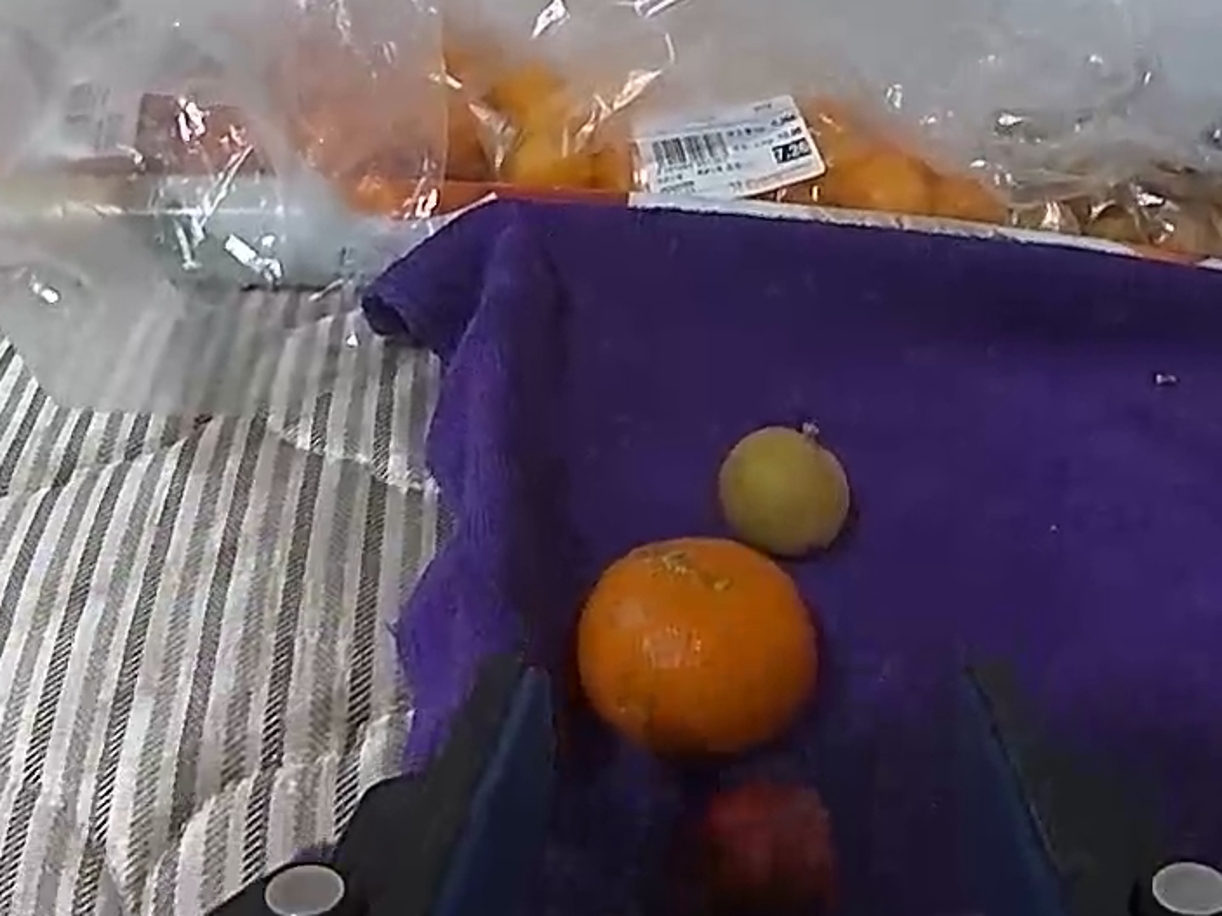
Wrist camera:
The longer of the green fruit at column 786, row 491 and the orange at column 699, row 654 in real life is the orange.
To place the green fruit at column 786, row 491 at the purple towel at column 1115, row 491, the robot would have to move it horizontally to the right in the image.
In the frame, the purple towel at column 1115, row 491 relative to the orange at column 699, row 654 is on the right.
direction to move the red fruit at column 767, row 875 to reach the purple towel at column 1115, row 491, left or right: right
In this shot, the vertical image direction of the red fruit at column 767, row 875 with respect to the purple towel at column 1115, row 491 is down.
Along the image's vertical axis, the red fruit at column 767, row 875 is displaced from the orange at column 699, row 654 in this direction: down.
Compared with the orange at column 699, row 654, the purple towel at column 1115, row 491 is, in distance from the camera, farther.
